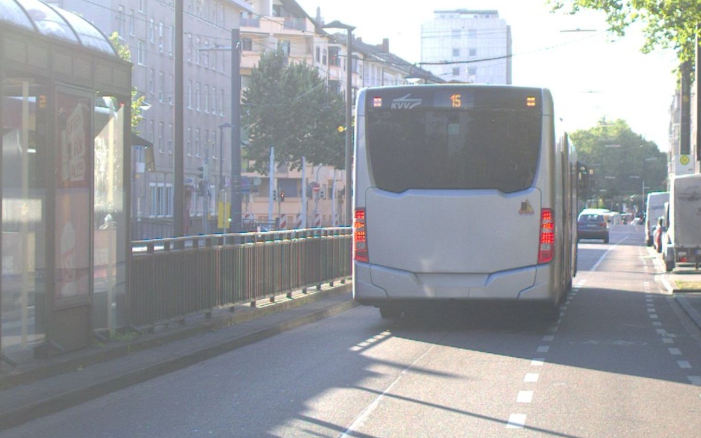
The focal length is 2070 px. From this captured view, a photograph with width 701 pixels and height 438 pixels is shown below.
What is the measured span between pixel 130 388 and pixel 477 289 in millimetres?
9121

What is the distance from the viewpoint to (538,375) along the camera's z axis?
63.9ft

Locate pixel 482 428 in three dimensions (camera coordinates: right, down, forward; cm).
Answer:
(93, 147, 1466)

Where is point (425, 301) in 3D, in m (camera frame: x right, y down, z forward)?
(0.92, 0.99, 25.11)

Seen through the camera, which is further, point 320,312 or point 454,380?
point 320,312

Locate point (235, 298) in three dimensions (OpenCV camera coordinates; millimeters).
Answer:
(-1338, 921, 23944)

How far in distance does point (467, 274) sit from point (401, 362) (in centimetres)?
445

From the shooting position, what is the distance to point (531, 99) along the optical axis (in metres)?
25.0

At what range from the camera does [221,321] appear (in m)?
22.8

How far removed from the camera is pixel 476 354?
22027mm

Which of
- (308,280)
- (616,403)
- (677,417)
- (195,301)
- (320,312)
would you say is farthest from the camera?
(308,280)

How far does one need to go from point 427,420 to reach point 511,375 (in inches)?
170

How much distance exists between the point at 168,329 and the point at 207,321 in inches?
89.6

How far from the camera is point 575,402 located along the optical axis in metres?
16.7

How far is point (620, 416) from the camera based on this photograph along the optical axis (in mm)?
15608

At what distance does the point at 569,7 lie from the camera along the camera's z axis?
241ft

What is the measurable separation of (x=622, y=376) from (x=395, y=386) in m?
2.55

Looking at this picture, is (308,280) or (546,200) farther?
(308,280)

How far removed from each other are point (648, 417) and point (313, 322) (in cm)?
1070

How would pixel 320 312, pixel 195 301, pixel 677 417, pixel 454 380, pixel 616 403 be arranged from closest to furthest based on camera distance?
1. pixel 677 417
2. pixel 616 403
3. pixel 454 380
4. pixel 195 301
5. pixel 320 312

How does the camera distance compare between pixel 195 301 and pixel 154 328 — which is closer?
pixel 154 328

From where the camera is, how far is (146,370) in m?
17.6

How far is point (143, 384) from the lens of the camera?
17116 mm
